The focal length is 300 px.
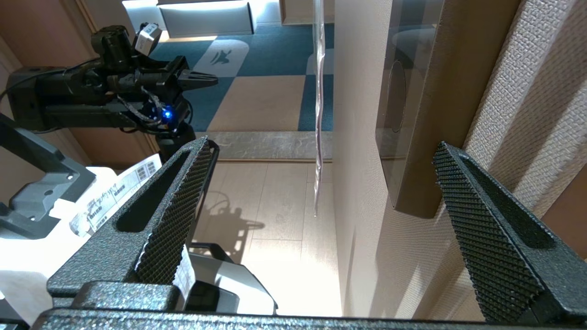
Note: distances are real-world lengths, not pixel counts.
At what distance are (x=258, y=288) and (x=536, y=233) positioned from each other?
2.483 ft

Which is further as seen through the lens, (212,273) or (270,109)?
(270,109)

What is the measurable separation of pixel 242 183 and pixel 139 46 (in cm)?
93.6

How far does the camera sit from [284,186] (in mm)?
1339

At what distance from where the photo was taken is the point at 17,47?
1045mm

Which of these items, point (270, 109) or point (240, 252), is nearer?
point (240, 252)

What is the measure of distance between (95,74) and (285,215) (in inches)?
32.99

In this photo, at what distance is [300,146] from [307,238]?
542mm

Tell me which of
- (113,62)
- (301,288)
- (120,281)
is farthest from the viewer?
(301,288)

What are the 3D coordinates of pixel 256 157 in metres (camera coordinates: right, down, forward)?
(-0.190, -0.055, 1.501)

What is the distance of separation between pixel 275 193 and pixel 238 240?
26.8 centimetres

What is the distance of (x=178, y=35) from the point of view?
282.7 cm

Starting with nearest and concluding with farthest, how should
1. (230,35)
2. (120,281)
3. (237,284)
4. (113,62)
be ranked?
(120,281) < (113,62) < (237,284) < (230,35)

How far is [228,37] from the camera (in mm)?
2878

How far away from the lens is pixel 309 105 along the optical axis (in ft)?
6.00

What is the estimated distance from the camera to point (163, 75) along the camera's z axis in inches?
20.93

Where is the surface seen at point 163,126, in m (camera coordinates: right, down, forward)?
(-0.267, -0.085, 0.600)

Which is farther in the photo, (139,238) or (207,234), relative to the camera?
(207,234)

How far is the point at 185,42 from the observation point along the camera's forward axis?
9.675ft

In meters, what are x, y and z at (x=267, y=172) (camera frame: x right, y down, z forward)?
(-0.129, 0.019, 1.425)

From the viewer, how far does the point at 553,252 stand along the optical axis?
0.237 feet

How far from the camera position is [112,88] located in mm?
571

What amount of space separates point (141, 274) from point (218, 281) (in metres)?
0.77
